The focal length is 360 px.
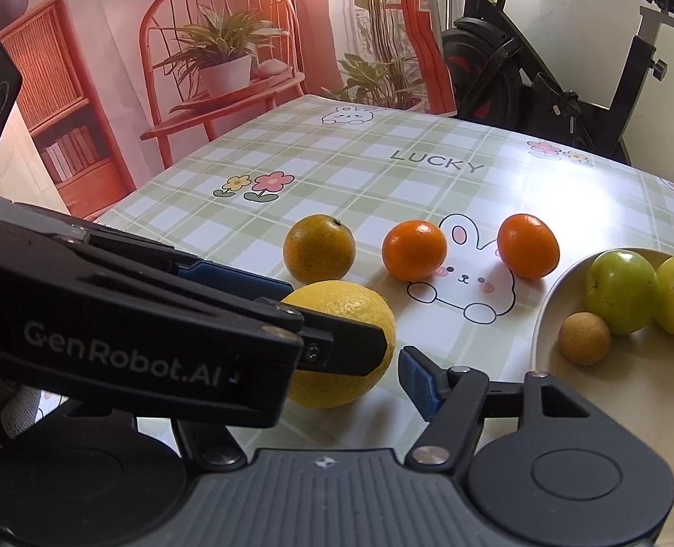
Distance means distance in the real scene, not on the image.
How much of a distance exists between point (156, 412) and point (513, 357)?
0.169 m

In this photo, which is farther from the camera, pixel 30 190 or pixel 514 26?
pixel 514 26

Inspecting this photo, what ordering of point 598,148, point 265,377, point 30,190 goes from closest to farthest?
point 265,377 < point 30,190 < point 598,148

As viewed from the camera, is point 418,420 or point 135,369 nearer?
point 135,369

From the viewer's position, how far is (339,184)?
316 mm

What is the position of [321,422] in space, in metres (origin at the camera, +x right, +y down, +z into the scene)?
(-0.007, 0.070, 0.159)

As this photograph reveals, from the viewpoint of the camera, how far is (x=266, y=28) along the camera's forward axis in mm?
725

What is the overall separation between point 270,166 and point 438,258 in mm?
232

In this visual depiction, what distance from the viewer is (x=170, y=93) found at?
0.692 meters

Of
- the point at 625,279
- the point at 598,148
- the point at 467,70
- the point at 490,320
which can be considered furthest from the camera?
the point at 467,70

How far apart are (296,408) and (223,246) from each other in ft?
0.504

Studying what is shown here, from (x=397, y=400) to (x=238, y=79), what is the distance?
2.809ft

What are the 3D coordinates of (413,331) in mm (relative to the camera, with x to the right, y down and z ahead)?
(42, 32, 191)

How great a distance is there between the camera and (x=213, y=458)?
0.056 metres

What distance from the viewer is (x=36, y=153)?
23.54 inches

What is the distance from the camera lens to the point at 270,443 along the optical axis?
15.3 centimetres

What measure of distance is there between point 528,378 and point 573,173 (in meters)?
0.305

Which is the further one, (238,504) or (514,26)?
(514,26)

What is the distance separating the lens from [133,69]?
61.3 centimetres

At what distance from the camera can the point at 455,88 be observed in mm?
1092

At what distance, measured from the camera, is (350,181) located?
31.7 cm

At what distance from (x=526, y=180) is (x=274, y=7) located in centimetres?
77.7

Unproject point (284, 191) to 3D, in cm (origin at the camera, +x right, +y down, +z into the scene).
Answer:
(-4.8, -7.5, 32.0)
